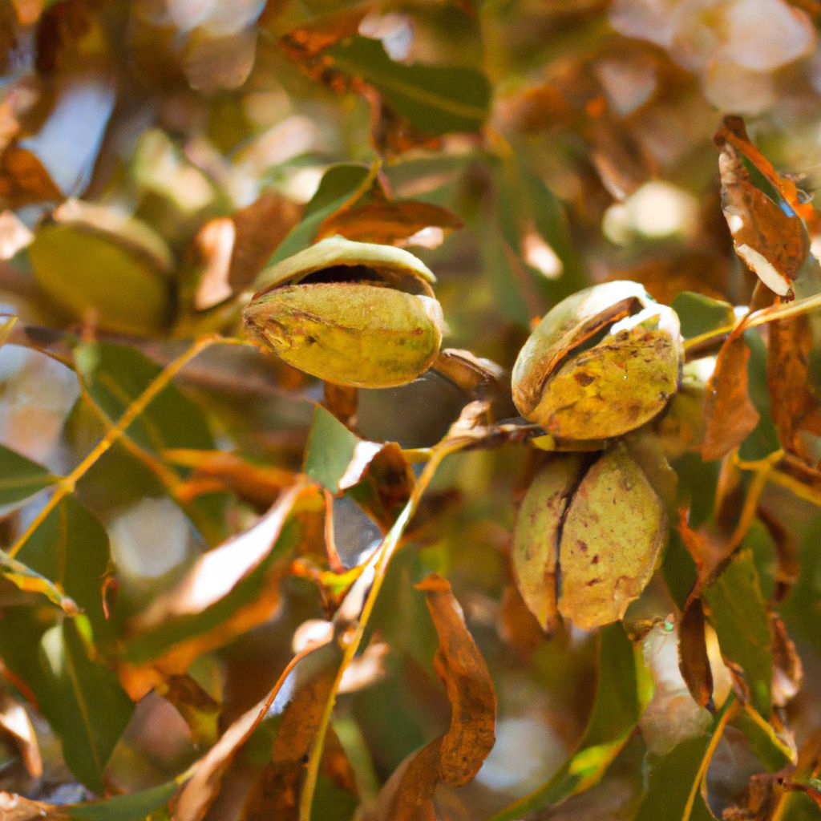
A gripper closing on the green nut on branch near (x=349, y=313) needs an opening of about 30 mm.
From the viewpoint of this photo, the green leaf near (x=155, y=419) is 330 mm away.
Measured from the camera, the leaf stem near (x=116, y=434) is 326 mm away.
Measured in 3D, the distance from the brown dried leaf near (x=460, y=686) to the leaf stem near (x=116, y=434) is 111 mm.
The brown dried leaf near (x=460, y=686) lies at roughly 282 mm from the camera.
